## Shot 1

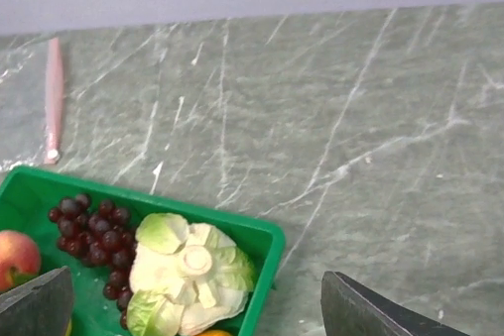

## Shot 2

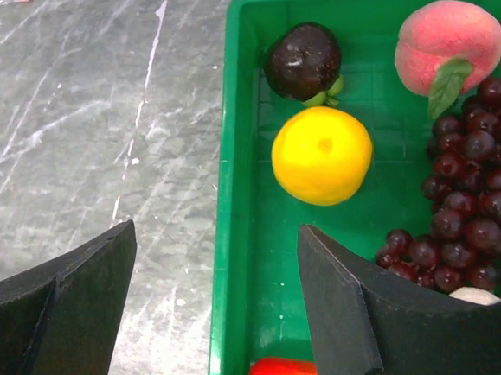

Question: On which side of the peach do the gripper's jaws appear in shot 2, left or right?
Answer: left

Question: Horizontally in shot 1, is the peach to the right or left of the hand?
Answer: left

